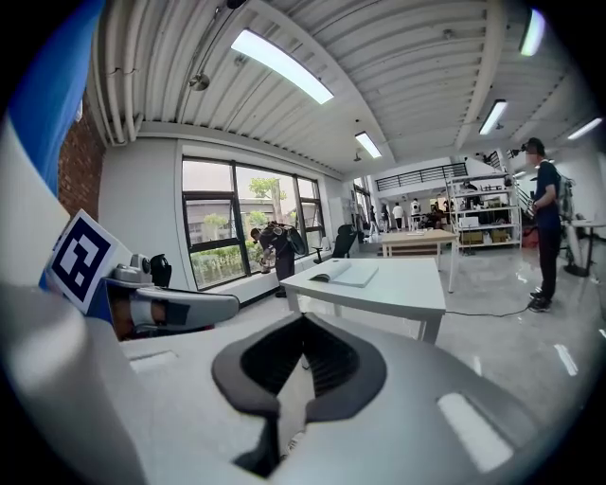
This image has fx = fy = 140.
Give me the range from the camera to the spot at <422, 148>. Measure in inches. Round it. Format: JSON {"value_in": 110}
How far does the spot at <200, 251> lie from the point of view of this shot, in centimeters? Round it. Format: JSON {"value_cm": 194}
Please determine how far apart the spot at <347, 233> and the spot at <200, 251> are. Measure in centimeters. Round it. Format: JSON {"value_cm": 232}
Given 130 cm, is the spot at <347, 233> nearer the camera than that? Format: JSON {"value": false}
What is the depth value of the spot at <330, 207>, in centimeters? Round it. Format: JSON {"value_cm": 407}
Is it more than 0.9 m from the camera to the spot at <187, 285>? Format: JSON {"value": true}
